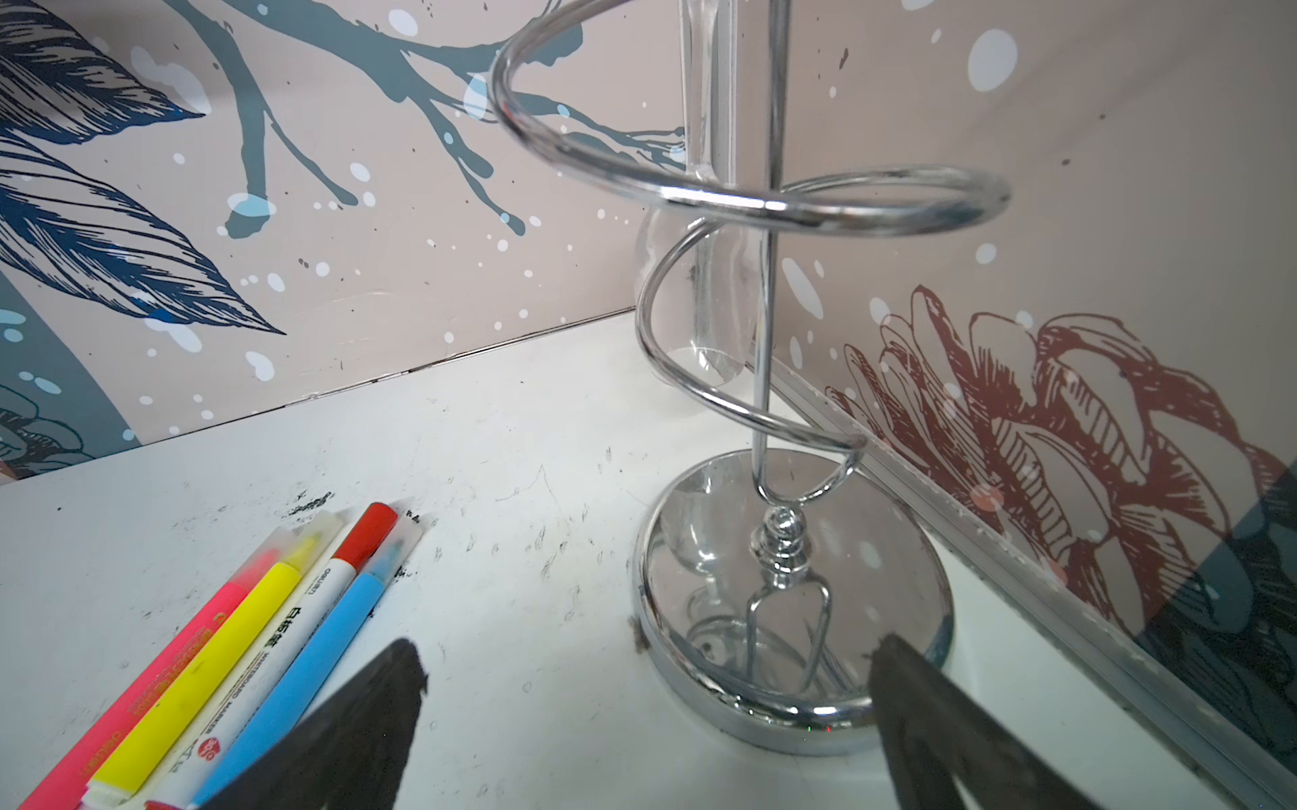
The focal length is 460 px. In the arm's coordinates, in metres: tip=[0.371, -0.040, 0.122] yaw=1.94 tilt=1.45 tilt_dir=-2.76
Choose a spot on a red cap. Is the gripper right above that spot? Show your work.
Red cap: pixel (380, 516)
Spot straight below the gripper: below the image
Error right in the image ≈ -0.169 m
Error up in the image ≈ 0.140 m
Image right, in the arm's axes = (cos(yaw), sin(yaw)) = (cos(1.94), sin(1.94)) = (-0.361, 0.933)
Image up, in the arm's axes = (-sin(yaw), cos(yaw)) = (-0.933, -0.361)
Move = error right × image right + error up × image up = -0.169 × (-0.361, 0.933) + 0.140 × (-0.933, -0.361) = (-0.070, -0.208) m
Target = tip + move = (0.371, -0.040) + (-0.070, -0.208) = (0.301, -0.248) m
Length of the move = √((-0.070)² + (-0.208)²) = 0.219 m
Lined up (within 0.02 m)? 0.219 ≥ 0.02, so no
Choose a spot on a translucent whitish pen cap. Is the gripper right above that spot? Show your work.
Translucent whitish pen cap: pixel (385, 563)
Spot straight below the gripper: below the image
Error right in the image ≈ -0.151 m
Error up in the image ≈ 0.110 m
Image right, in the arm's axes = (cos(yaw), sin(yaw)) = (cos(1.94), sin(1.94)) = (-0.361, 0.933)
Image up, in the arm's axes = (-sin(yaw), cos(yaw)) = (-0.933, -0.361)
Move = error right × image right + error up × image up = -0.151 × (-0.361, 0.933) + 0.110 × (-0.933, -0.361) = (-0.048, -0.181) m
Target = tip + move = (0.371, -0.040) + (-0.048, -0.181) = (0.323, -0.221) m
Length of the move = √((-0.048)² + (-0.181)²) = 0.187 m
Lined up (within 0.02 m)? 0.187 ≥ 0.02, so no
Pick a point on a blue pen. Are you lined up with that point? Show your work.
Blue pen: pixel (290, 698)
Spot straight below the gripper: below the image
Error right in the image ≈ -0.164 m
Error up in the image ≈ 0.046 m
Image right, in the arm's axes = (cos(yaw), sin(yaw)) = (cos(1.94), sin(1.94)) = (-0.361, 0.933)
Image up, in the arm's axes = (-sin(yaw), cos(yaw)) = (-0.933, -0.361)
Move = error right × image right + error up × image up = -0.164 × (-0.361, 0.933) + 0.046 × (-0.933, -0.361) = (0.016, -0.170) m
Target = tip + move = (0.371, -0.040) + (0.016, -0.170) = (0.387, -0.210) m
Length of the move = √(0.016² + (-0.170)²) = 0.171 m
Lined up (within 0.02 m)? 0.171 ≥ 0.02, so no
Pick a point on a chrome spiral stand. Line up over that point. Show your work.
Chrome spiral stand: pixel (777, 580)
Spot straight below the gripper: below the image
Error right in the image ≈ 0.055 m
Error up in the image ≈ 0.084 m
Image right, in the arm's axes = (cos(yaw), sin(yaw)) = (cos(1.94), sin(1.94)) = (-0.361, 0.933)
Image up, in the arm's axes = (-sin(yaw), cos(yaw)) = (-0.933, -0.361)
Move = error right × image right + error up × image up = 0.055 × (-0.361, 0.933) + 0.084 × (-0.933, -0.361) = (-0.098, 0.021) m
Target = tip + move = (0.371, -0.040) + (-0.098, 0.021) = (0.273, -0.019) m
Length of the move = √((-0.098)² + 0.021²) = 0.100 m
Lined up already (within 0.02 m)? 0.100 ≥ 0.02, so no
